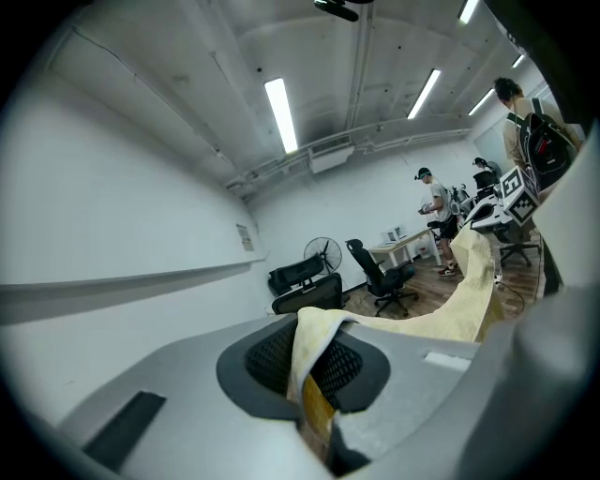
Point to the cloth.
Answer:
[314,352]

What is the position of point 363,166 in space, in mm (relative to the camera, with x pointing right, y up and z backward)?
(1638, 1945, -3262)

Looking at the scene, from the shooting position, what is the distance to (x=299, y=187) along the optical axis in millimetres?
3355

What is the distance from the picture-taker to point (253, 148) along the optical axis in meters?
2.23

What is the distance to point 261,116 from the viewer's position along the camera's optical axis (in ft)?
5.40

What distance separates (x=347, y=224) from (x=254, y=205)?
7.610ft

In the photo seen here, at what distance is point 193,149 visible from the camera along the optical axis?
151.1 centimetres

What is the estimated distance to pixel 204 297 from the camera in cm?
134.6

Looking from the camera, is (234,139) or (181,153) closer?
(181,153)

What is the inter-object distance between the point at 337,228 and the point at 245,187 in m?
2.30

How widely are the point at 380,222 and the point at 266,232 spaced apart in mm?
2756

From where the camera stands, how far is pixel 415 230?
305.6cm

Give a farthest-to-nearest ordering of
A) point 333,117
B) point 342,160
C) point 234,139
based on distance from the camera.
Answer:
point 342,160 → point 333,117 → point 234,139

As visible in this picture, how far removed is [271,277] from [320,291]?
2.25 m

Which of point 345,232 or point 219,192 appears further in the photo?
point 345,232

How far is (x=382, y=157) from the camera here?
10.614ft

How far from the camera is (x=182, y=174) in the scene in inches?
56.94

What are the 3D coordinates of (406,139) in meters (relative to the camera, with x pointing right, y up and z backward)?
(2.691, 2.589, -2.634)
